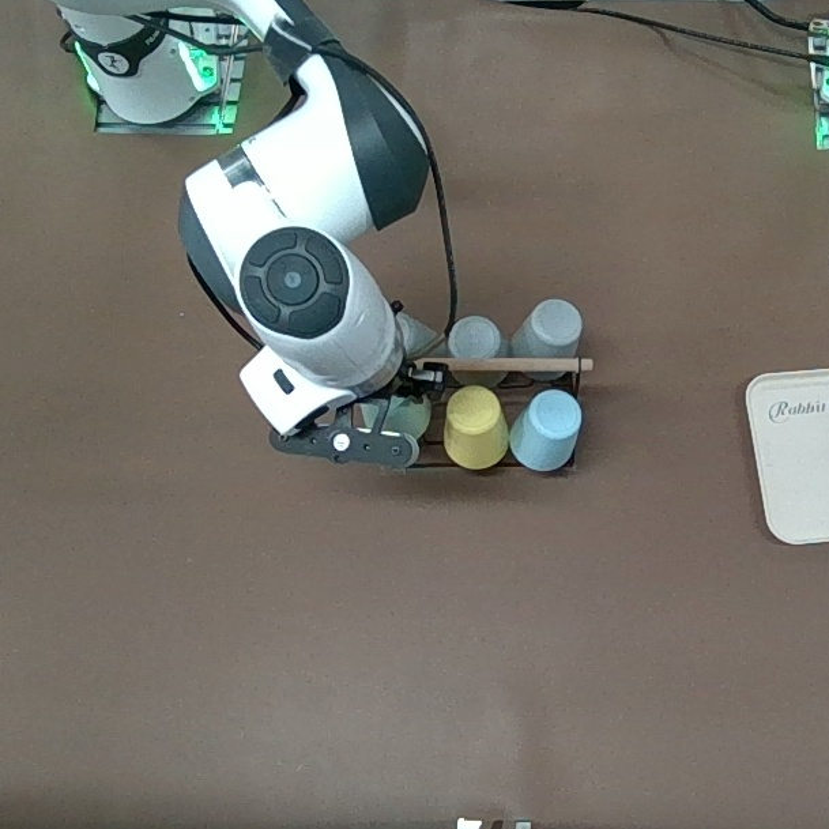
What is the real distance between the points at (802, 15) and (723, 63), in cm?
13.0
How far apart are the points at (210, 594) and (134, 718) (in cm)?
15.7
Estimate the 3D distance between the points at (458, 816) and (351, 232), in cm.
66.4
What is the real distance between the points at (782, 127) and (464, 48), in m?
0.475
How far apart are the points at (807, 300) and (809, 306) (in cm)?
1.0
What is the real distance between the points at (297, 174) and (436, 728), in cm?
65.3
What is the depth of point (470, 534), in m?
1.081
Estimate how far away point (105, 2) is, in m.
0.615
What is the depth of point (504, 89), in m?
1.280
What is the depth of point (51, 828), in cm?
96.9
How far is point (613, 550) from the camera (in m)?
1.072
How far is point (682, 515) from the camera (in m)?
1.085
